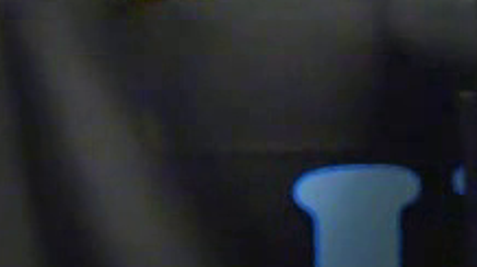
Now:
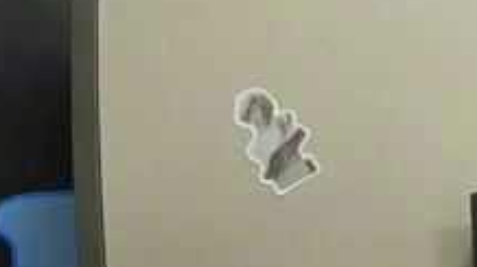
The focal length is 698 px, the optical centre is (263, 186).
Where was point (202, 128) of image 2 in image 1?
out of view
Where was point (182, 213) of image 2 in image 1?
out of view
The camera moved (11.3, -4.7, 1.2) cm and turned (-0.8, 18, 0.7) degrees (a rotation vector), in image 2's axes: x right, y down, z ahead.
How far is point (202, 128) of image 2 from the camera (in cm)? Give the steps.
Same point in image 1: out of view, so can't triangulate
Depth ≈ 41.7 cm
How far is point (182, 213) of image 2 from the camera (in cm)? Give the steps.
Same point in image 1: out of view, so can't triangulate
Depth ≈ 41.4 cm
